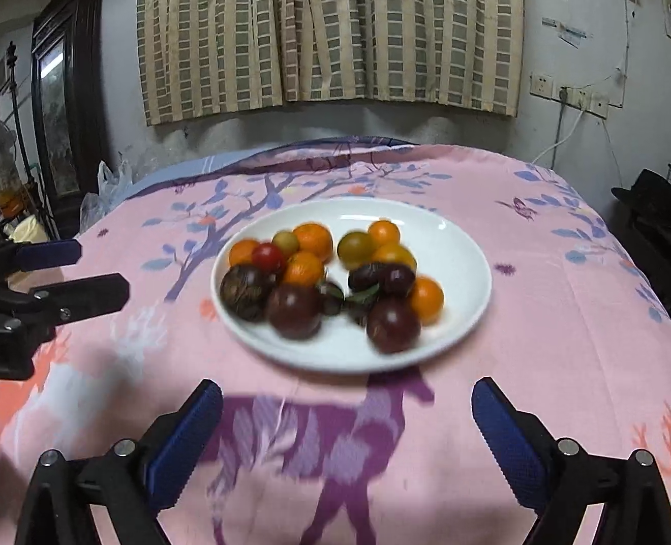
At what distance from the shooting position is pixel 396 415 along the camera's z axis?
0.619 ft

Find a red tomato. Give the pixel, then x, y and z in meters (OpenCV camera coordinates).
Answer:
(269, 255), at (-0.054, -0.014, 0.252)

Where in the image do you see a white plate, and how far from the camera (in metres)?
(458,258), 0.304 metres

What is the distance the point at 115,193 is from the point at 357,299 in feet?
4.287

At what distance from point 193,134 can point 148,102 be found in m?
0.279

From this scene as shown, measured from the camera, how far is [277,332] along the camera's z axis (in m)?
0.245

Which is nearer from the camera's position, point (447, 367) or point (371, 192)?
point (447, 367)

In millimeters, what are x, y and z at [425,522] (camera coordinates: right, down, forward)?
(49, 138, 128)

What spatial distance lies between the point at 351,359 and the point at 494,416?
14.5 centimetres

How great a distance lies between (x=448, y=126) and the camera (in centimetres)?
96.4

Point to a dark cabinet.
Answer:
(62, 100)

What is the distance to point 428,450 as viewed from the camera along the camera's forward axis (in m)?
0.166

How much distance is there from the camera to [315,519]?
13.6 centimetres

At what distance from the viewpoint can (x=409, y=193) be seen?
1.538 feet

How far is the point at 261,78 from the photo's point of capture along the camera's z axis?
2.754 ft

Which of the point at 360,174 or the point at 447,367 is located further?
the point at 360,174

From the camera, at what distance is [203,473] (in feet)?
0.518

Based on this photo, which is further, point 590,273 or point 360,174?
point 360,174

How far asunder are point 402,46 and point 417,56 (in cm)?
5.9

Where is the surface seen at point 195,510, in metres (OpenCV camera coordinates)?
(-0.088, 0.142, 0.136)

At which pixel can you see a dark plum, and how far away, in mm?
(396,278), 221 mm
